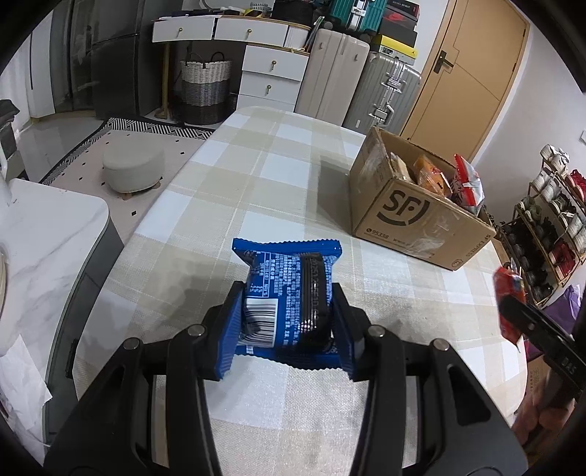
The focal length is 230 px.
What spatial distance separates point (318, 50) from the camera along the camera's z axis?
1.04m

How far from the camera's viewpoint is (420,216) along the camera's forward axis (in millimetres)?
273

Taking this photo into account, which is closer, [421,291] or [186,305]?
[186,305]

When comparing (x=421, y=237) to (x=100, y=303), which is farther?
(x=421, y=237)

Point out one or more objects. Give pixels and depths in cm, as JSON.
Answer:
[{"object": "cardboard box", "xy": [421, 216], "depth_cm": 27.2}, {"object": "blue snack packet", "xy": [289, 289], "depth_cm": 11.3}]

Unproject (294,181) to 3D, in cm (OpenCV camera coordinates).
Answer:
(1.2, -8.6, 39.0)

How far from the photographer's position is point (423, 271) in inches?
12.58

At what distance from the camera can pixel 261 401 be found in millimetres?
164

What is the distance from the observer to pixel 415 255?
0.33m

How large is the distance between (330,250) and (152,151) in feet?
3.51

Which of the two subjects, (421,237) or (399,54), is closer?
(421,237)

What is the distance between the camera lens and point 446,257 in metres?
0.31

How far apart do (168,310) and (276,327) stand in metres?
0.16

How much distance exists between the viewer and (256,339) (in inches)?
3.95

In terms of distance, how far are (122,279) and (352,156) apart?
1.732ft

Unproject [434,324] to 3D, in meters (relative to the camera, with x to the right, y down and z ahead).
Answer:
(0.214, 0.138, 0.256)

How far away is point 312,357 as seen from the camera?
97 millimetres

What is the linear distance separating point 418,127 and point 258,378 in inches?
107.55
